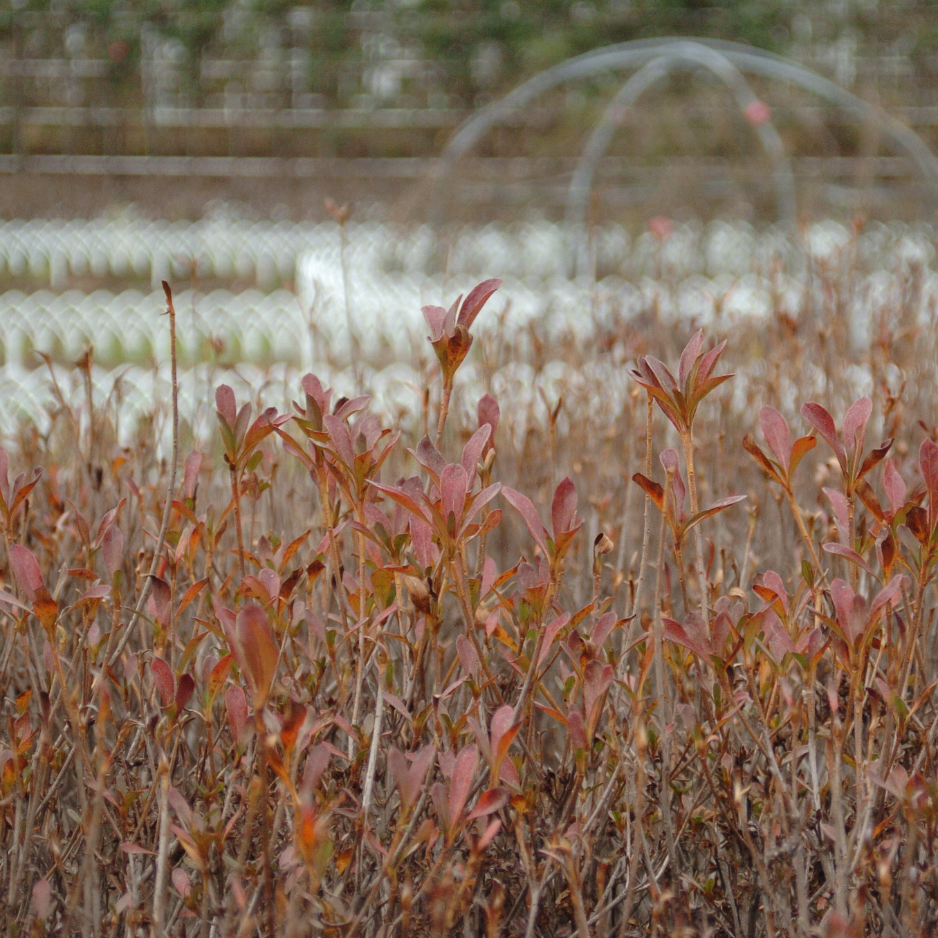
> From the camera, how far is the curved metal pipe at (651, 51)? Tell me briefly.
About 4.18 m from the camera.
